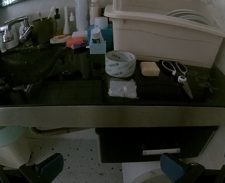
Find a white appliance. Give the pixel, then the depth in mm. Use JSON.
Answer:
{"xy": [147, 182], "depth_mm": 641}

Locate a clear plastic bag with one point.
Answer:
(123, 88)

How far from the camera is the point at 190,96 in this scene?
0.351 metres

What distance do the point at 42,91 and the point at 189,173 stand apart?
1.185 ft

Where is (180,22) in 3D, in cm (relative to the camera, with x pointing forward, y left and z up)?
(38.0, -18.4, 19.6)

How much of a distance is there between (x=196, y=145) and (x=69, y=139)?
2.995 feet

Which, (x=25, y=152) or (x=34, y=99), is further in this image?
(x=25, y=152)

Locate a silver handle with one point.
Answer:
(161, 151)

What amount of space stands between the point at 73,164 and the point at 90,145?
0.641 ft

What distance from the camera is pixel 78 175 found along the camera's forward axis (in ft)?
2.905

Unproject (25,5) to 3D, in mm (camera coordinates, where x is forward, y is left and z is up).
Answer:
(609, 420, 445)

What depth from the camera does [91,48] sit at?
519 millimetres

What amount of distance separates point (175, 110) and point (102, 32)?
0.351 metres

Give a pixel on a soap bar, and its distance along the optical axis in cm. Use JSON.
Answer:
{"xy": [149, 69], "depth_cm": 41.4}

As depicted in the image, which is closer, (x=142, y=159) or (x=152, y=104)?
(x=152, y=104)

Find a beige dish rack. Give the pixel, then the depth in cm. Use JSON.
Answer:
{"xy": [164, 32], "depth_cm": 42.8}

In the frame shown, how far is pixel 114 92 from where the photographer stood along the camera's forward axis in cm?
34.4

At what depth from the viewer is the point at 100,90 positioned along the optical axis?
0.362m

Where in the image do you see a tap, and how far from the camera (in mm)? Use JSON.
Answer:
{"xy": [7, 36], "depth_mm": 460}

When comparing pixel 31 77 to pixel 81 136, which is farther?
pixel 81 136

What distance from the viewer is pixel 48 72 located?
0.436 m

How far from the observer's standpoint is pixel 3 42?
617 mm

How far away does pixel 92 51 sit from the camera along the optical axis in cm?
52.2
